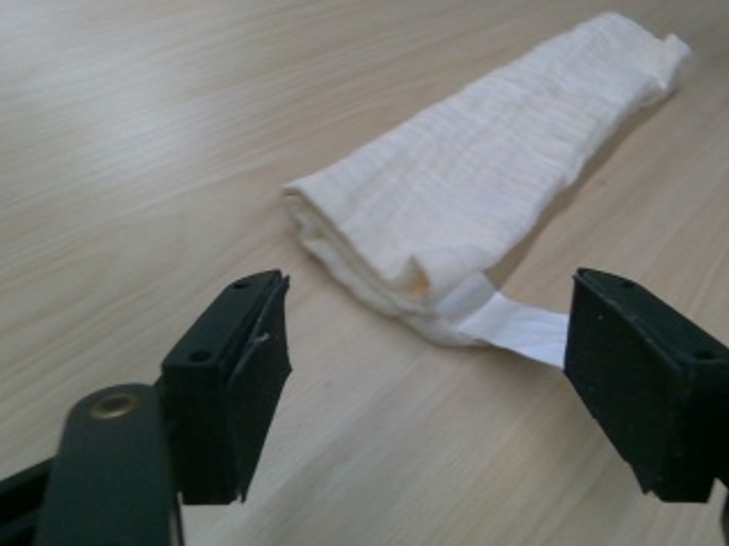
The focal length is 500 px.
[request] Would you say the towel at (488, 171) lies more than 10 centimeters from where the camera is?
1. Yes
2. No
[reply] 1
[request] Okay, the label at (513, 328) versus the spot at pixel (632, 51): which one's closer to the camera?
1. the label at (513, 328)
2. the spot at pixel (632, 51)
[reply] 1
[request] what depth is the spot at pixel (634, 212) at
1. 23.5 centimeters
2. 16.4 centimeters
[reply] 1
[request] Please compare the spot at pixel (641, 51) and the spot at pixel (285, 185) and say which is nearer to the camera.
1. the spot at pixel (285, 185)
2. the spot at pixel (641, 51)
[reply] 1
